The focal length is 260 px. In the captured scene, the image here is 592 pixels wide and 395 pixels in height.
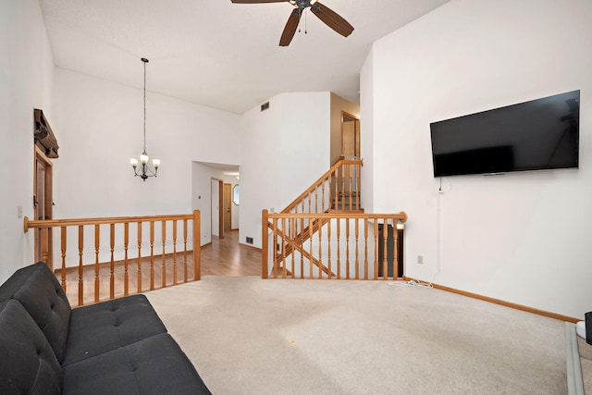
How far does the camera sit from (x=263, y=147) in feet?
21.2

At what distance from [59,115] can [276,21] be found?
13.7ft

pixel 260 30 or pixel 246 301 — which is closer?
pixel 246 301

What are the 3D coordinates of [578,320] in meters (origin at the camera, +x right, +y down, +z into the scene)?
(2.49, 1.09, 2.27)

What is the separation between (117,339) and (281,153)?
16.2 feet

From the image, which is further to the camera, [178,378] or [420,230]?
[420,230]

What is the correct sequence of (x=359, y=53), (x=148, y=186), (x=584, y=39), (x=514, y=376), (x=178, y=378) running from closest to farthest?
1. (x=178, y=378)
2. (x=514, y=376)
3. (x=584, y=39)
4. (x=359, y=53)
5. (x=148, y=186)

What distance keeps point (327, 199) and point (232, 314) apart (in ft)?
11.1

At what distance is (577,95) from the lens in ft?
7.29

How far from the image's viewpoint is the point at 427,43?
11.0 feet

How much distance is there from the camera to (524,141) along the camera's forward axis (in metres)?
2.51

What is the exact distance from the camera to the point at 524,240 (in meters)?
2.61

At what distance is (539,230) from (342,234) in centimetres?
313

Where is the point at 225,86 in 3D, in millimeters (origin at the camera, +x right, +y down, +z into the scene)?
(-1505, -2360, 5477)

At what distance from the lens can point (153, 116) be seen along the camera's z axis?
223 inches

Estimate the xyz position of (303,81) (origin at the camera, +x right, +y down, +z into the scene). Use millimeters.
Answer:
(163, -2395, 5336)

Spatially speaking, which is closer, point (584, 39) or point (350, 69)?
point (584, 39)

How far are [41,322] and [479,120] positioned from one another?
384cm

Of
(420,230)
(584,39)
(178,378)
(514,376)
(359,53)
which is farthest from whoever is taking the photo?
(359,53)

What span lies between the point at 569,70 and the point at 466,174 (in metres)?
1.20

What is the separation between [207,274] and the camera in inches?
167

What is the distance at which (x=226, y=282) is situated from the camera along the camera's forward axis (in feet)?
11.0

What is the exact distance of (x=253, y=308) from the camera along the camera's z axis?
2.56 meters
